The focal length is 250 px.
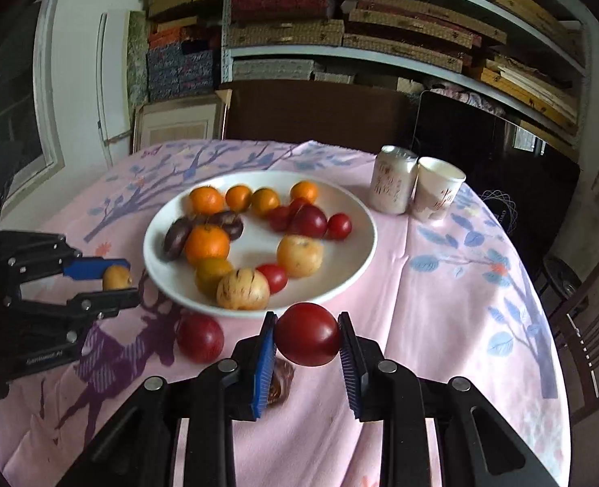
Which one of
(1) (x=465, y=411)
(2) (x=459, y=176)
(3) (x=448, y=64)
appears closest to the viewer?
(1) (x=465, y=411)

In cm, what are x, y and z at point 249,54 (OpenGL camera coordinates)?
(-24.4, 89.6, -91.1)

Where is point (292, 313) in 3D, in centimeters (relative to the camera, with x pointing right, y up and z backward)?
(-0.3, -3.2, -11.0)

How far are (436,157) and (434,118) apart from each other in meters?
0.169

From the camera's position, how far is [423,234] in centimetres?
30.8

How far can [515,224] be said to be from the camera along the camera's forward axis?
0.868 metres

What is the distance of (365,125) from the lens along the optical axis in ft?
3.182

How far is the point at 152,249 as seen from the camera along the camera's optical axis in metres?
0.228

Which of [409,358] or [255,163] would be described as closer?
[409,358]

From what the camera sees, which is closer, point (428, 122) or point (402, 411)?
point (402, 411)

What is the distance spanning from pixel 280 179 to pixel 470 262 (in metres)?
0.286

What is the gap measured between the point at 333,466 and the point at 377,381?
10.8cm

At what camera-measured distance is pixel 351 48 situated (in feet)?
2.651

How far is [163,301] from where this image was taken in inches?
8.41

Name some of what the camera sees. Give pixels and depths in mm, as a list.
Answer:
- red tomato [308,334]: 103 mm

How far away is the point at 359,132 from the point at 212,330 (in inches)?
41.12

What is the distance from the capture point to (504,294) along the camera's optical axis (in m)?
0.212

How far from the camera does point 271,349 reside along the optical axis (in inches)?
3.94
